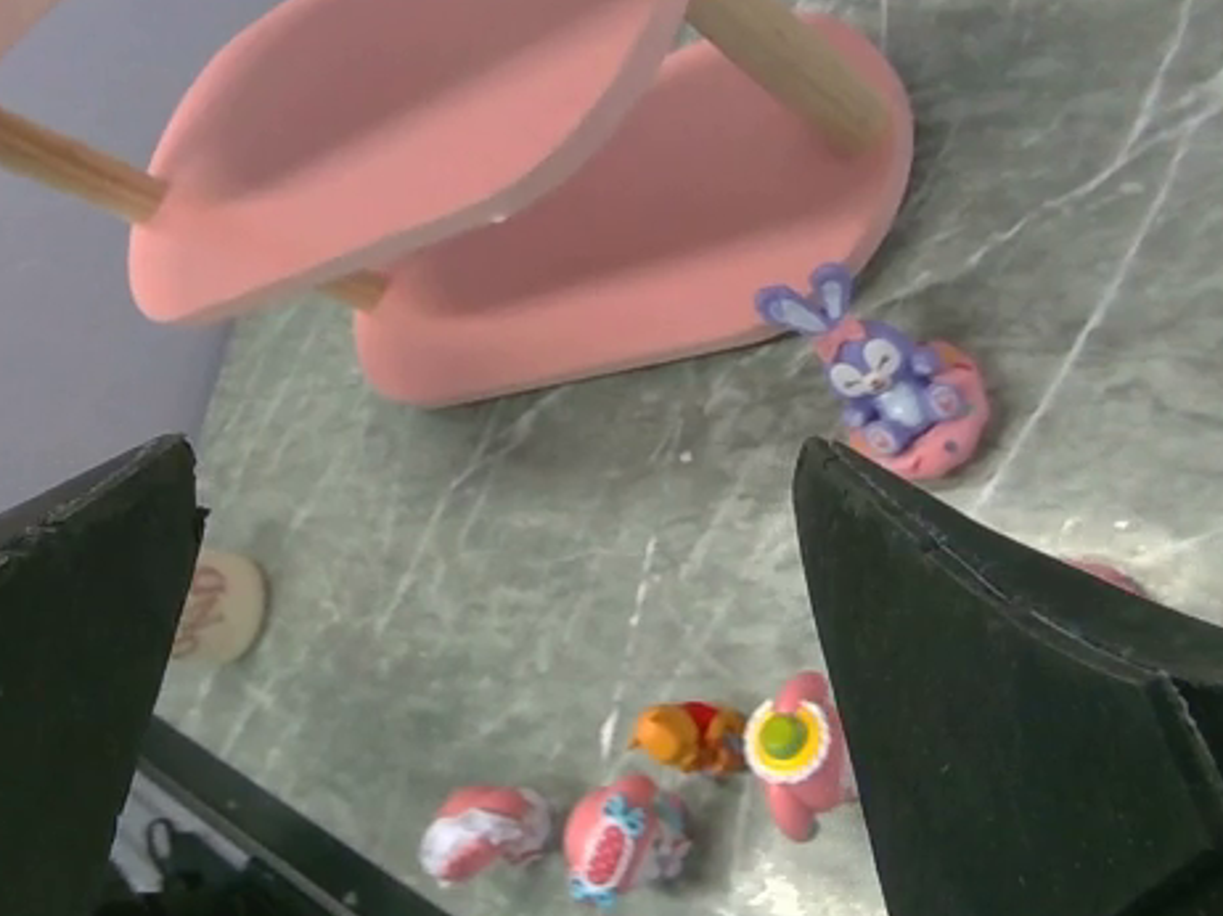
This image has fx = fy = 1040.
Give an estimate of the overall length of the pink-white toy at pixel (485, 824). Roughly is fine.
=> 0.07 metres.
